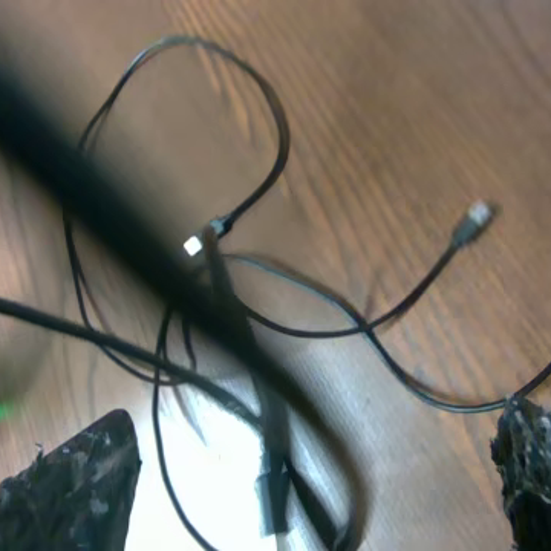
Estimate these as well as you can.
my fingertips and the plug located at x=476, y=219, less than 20 inches apart? True or false?
true
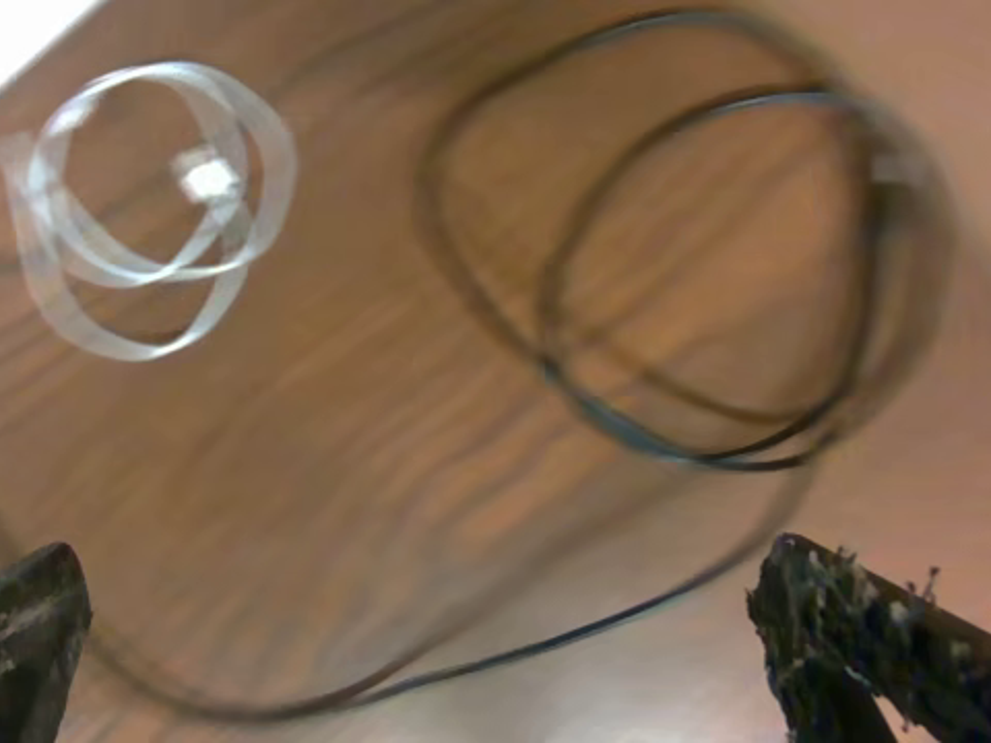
my fingertips and the small white coil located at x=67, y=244, less than 27 inches apart? True or false?
true
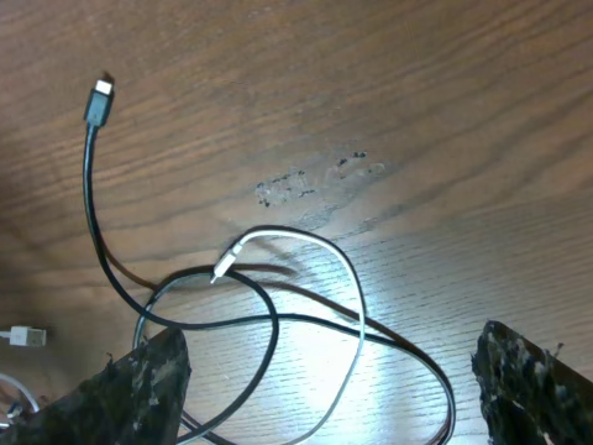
my fingertips and the plug located at x=26, y=335, less than 6 inches apart? True or false?
false
